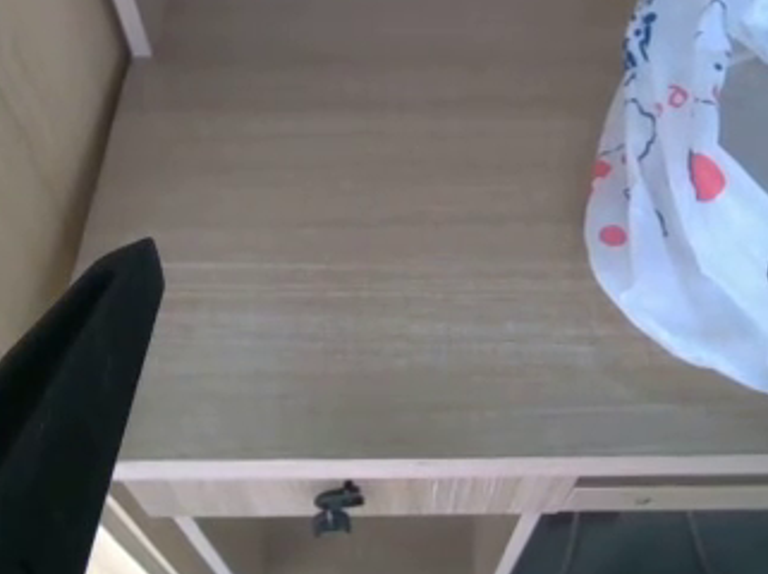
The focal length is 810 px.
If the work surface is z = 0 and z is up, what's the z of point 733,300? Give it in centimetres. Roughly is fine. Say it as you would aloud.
five centimetres
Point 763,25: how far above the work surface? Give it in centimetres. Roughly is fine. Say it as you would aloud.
five centimetres
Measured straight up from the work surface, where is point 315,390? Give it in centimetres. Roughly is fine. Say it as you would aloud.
zero centimetres
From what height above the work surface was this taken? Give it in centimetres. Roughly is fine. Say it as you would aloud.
forty centimetres
